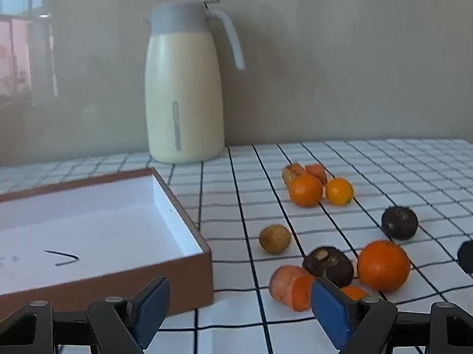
**Question:** Suppose something hits the cream jug located at (x=184, y=83) on the side opposite the dark brown fruit located at (x=329, y=262). Does the cream jug located at (x=184, y=83) move right or left in the image?
**Answer:** Right.

**Question:** If this scene were split into depth-ordered layers for compositing, would the layer for the small tan fruit located at (x=274, y=239) sit above the layer for the cream jug located at (x=184, y=83)?
**Answer:** Yes.

**Question:** Cutting a strip off one side of this photo to lose the small tan fruit located at (x=274, y=239) but keep the cream jug located at (x=184, y=83), which side should I cut, right or left?
**Answer:** Right.

**Question:** Turning the picture 90 degrees clockwise into portrait, which half would hold the dark brown fruit located at (x=329, y=262), the bottom or top?
**Answer:** Bottom.

**Question:** In a nearest-first ordering of the cream jug located at (x=184, y=83) and the dark brown fruit located at (x=329, y=262) by distance from the camera, would placing the dark brown fruit located at (x=329, y=262) second be correct or wrong?
**Answer:** Wrong.

